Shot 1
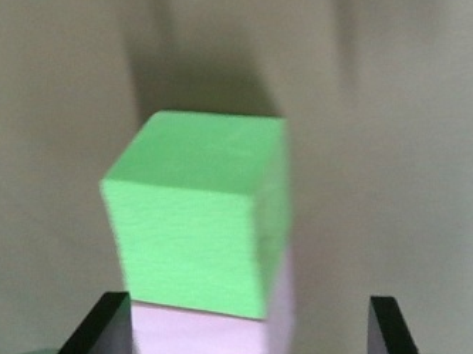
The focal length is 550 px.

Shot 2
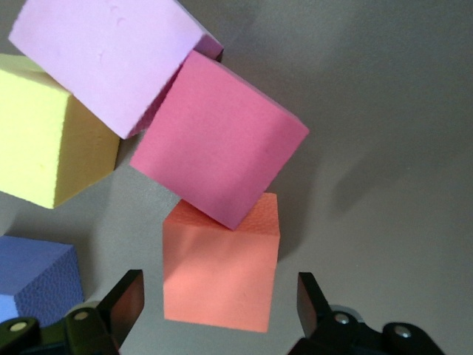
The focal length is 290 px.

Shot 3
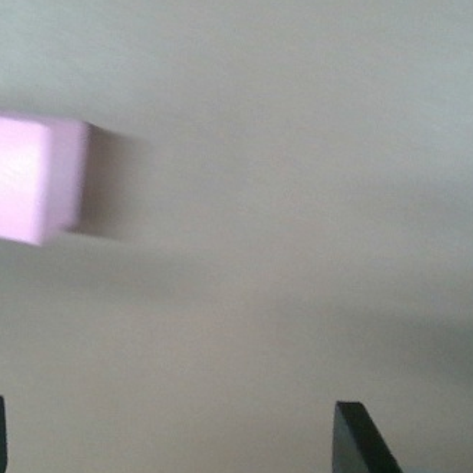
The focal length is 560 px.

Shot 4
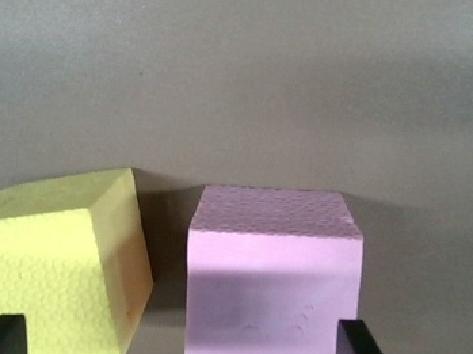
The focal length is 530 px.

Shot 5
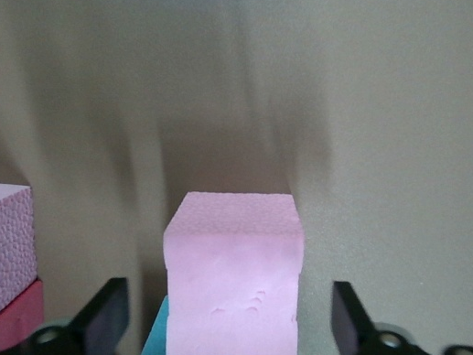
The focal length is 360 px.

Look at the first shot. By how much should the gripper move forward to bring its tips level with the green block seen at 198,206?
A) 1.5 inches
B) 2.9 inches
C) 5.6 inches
A) 1.5 inches
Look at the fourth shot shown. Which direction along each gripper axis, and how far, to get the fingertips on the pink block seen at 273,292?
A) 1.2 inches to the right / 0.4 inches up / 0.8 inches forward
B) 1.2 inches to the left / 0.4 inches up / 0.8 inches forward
A) 1.2 inches to the right / 0.4 inches up / 0.8 inches forward
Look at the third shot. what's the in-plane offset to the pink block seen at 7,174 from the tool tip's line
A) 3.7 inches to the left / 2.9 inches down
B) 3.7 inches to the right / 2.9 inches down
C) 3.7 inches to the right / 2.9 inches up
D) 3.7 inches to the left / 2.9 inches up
D) 3.7 inches to the left / 2.9 inches up
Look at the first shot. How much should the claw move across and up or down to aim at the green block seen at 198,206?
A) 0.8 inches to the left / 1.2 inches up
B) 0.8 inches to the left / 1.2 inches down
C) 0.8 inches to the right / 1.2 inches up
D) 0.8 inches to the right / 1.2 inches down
A) 0.8 inches to the left / 1.2 inches up
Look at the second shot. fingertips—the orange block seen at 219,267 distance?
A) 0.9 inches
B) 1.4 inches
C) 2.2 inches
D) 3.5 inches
A) 0.9 inches
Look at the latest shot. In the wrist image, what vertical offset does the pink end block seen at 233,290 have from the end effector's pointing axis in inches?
0.5 inches up.
